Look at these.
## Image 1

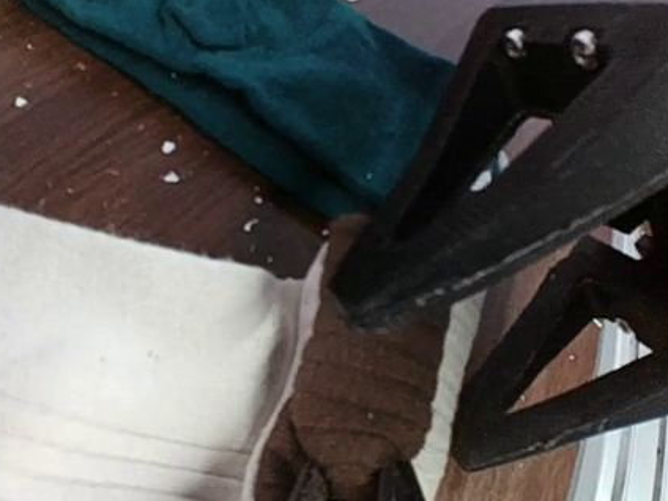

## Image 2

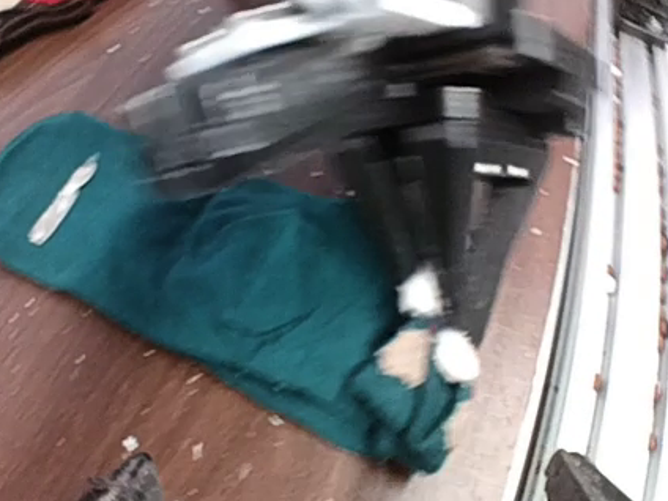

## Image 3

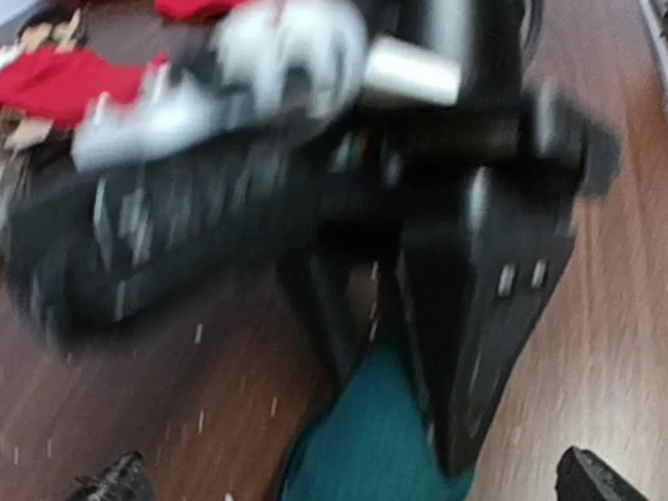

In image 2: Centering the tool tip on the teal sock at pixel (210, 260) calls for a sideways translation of 0.06 m left.
